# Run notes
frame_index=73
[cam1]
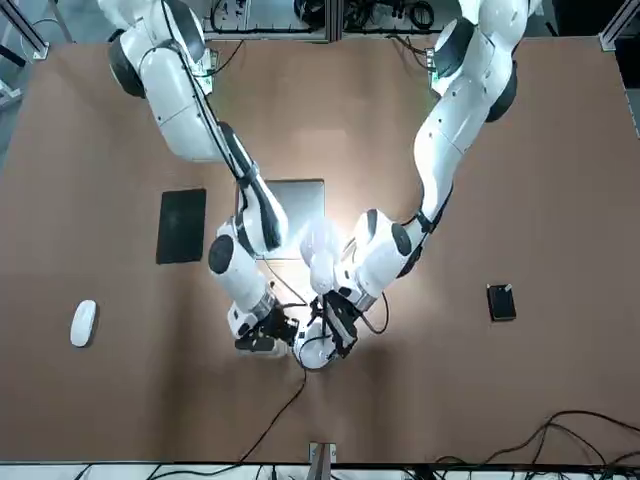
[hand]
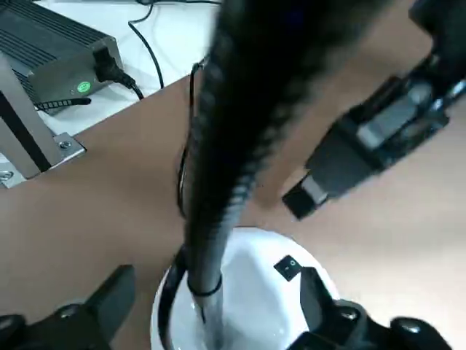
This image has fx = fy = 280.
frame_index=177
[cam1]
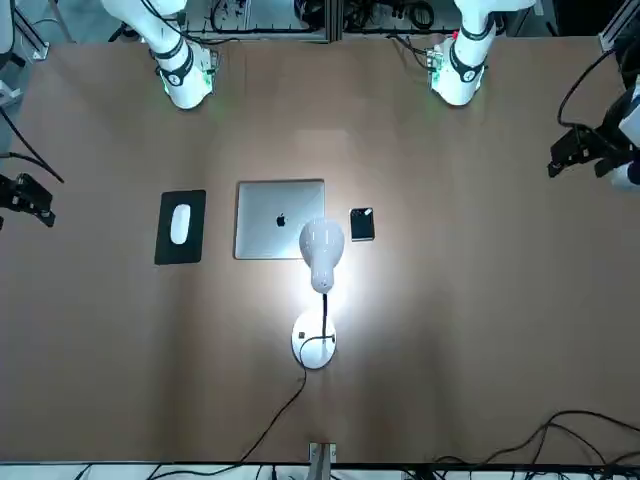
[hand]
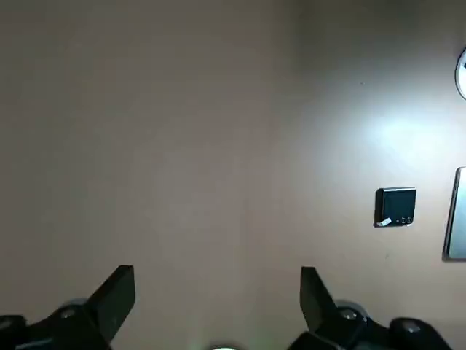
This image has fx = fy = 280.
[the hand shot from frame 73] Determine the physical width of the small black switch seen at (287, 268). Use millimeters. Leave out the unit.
17
